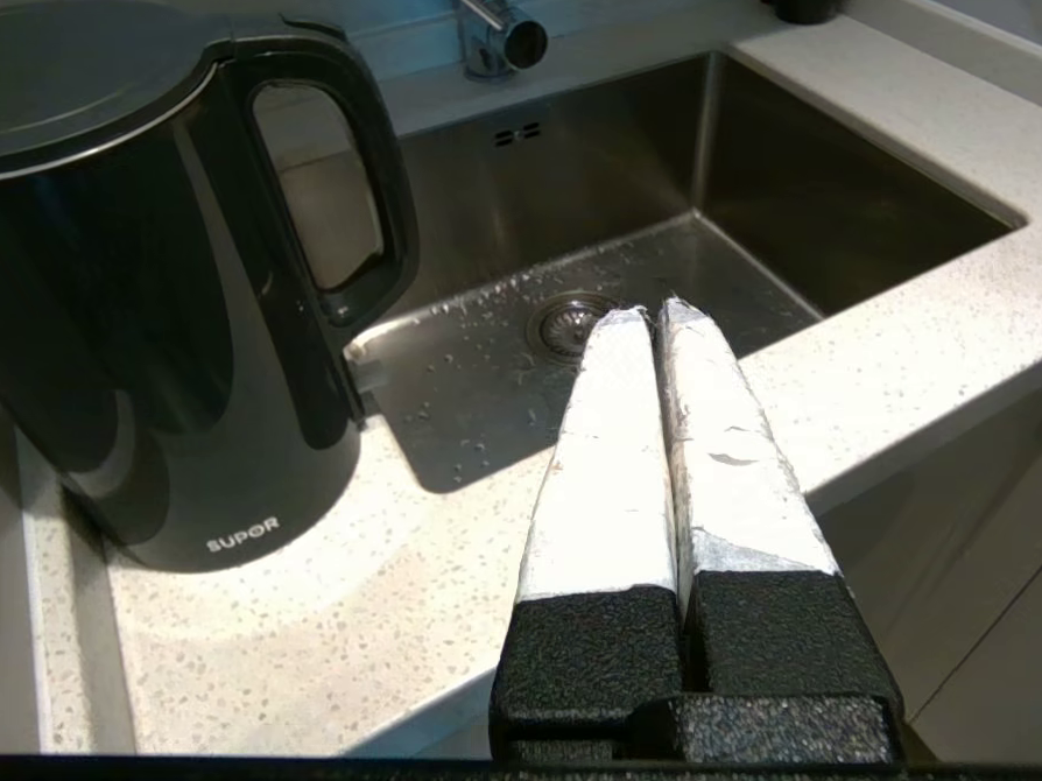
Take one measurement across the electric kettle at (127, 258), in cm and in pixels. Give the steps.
Actual span ≈ 25.0 cm
Edge pixels: (127, 1), (127, 554)
Span in the image = 554 - 1 = 553 px
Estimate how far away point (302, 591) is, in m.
0.372
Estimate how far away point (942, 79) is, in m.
0.742
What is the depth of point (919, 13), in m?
0.783
